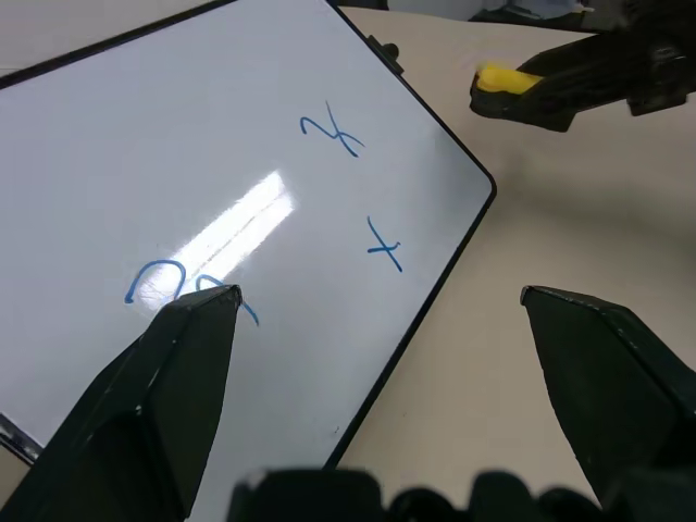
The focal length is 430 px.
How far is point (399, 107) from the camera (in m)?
0.28
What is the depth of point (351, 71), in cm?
26.7
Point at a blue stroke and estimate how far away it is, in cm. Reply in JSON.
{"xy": [339, 135], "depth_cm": 24.3}
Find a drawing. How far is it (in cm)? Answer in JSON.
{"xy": [160, 261], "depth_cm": 17.1}
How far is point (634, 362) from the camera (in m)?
0.07
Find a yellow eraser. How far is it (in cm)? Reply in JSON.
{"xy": [496, 78], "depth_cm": 27.8}
